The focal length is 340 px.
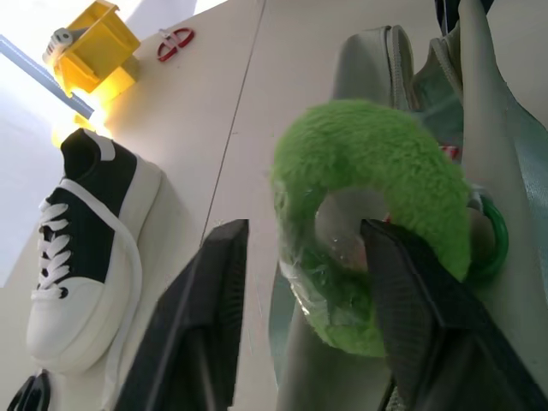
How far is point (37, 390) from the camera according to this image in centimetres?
35.5

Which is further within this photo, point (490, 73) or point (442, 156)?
point (490, 73)

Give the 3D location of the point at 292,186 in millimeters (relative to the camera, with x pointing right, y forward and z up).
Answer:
(5, 93, 6)

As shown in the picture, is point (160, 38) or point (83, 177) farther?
point (160, 38)

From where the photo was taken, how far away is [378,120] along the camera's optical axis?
3.58 inches

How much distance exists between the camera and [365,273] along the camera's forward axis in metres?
0.106

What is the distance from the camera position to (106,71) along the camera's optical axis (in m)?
0.613

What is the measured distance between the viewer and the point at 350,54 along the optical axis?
17.4cm

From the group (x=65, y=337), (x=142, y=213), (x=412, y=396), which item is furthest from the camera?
(x=142, y=213)

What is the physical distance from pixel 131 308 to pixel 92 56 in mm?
472

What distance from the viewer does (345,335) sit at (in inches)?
3.89

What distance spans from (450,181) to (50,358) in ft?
1.221

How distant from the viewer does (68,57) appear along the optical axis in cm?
56.8

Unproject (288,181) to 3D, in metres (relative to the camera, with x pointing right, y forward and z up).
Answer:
(0.004, 0.093, 0.007)

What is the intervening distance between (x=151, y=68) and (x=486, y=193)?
69.9cm

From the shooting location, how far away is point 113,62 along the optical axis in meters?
0.610

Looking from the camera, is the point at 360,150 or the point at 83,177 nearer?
the point at 360,150

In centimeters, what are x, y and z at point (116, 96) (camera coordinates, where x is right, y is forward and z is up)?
(-31.0, 66.8, 22.0)

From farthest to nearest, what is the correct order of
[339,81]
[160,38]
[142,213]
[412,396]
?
1. [160,38]
2. [142,213]
3. [339,81]
4. [412,396]

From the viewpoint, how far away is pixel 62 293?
31.6 cm

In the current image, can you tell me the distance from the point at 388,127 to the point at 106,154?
359 mm

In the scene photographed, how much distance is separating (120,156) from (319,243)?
1.154 feet

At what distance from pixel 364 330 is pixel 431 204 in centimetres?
4.1
